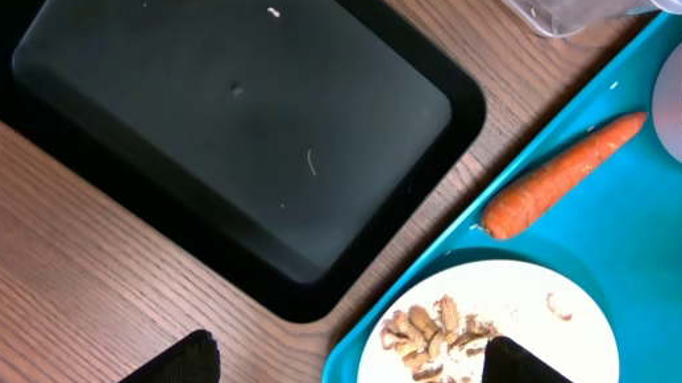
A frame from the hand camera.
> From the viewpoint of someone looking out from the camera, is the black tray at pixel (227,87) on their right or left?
Left
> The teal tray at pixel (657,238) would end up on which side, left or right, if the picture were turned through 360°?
Right
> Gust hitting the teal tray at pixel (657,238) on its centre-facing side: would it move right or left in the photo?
Right
